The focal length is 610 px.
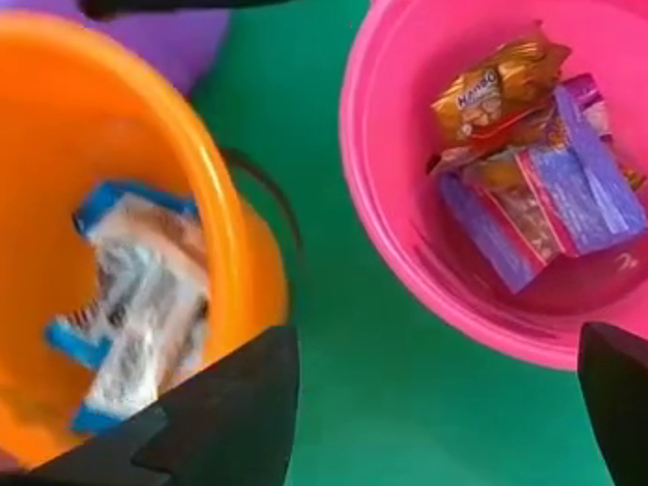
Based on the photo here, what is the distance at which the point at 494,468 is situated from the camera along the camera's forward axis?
261 millimetres

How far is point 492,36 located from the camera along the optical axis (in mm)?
225

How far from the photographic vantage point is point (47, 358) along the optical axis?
0.279 m

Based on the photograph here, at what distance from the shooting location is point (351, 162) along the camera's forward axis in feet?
0.585

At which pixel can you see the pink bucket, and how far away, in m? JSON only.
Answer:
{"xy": [626, 114], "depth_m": 0.254}

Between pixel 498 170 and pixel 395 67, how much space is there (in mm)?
74

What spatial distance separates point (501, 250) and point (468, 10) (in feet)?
0.320

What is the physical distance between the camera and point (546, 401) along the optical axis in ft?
0.848

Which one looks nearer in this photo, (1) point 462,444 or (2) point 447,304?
(2) point 447,304

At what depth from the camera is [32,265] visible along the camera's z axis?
281 mm

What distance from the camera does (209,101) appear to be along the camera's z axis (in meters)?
0.331

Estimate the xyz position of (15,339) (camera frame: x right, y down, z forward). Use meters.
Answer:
(-0.129, 0.041, 0.271)

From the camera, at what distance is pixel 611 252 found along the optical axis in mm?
257

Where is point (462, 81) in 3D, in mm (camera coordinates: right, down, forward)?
(50, -58, 215)

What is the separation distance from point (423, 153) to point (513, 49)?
54 millimetres

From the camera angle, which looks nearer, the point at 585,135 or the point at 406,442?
the point at 585,135

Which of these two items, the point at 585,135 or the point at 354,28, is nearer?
the point at 585,135

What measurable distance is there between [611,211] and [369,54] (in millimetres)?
110
